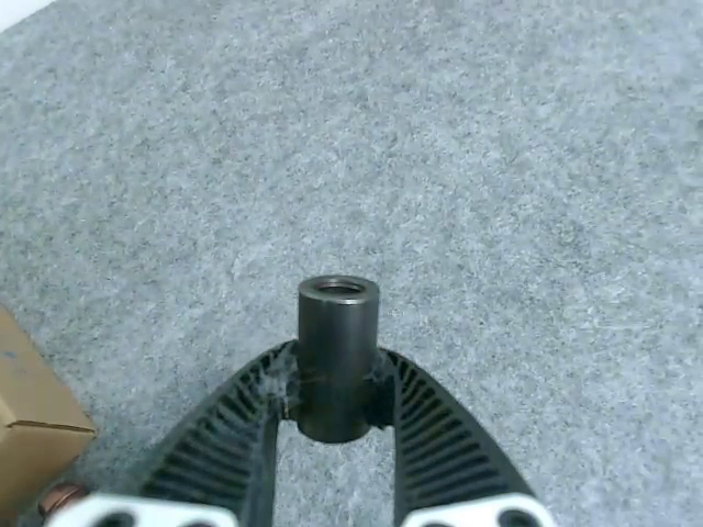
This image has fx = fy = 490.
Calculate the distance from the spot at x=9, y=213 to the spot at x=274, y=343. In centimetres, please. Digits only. 18.5
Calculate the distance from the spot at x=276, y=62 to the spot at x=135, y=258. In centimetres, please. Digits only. 14.6
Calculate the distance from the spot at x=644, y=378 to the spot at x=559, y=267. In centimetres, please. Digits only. 5.9
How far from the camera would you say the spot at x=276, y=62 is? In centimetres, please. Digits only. 30.8
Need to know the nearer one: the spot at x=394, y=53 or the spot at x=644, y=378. spot at x=644, y=378
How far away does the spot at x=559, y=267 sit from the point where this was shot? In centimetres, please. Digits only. 23.5
